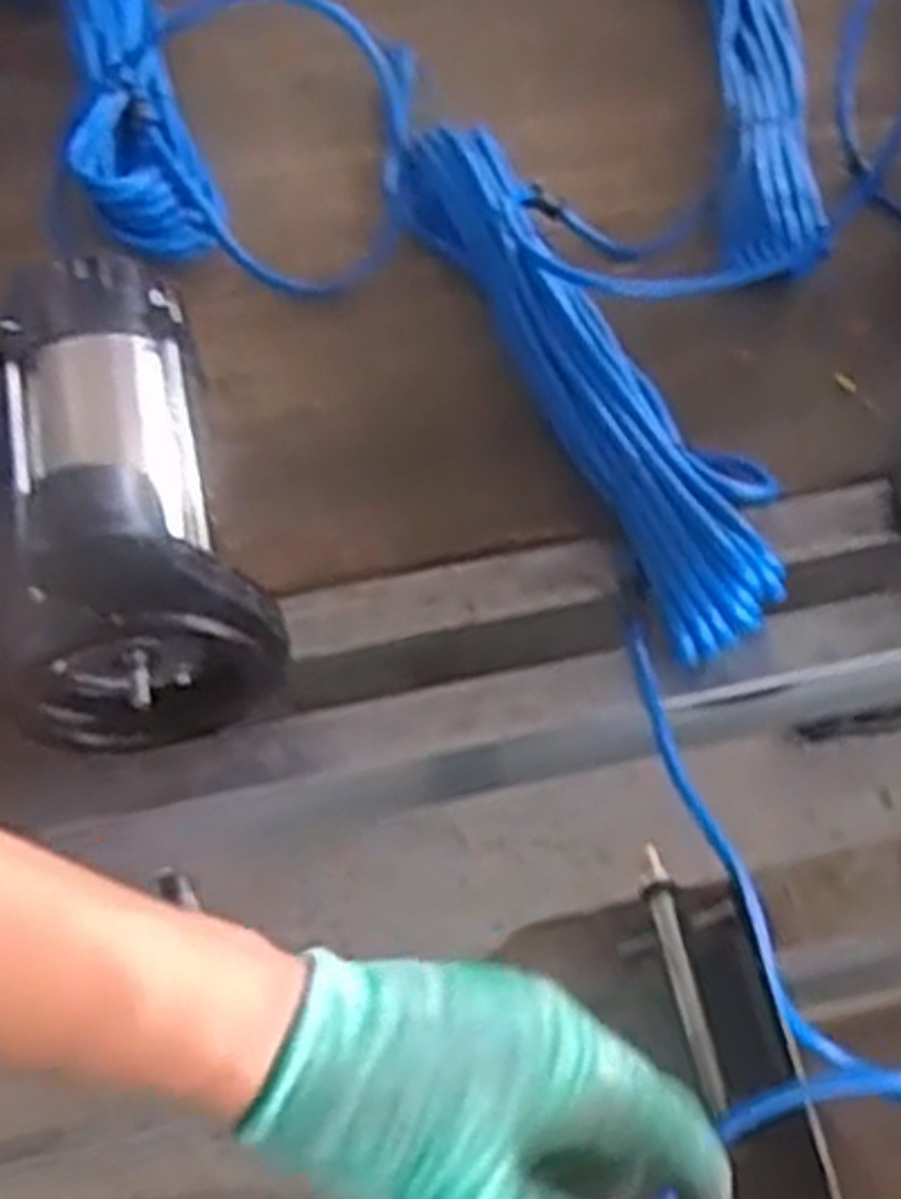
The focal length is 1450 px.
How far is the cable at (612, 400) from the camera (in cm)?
76.3
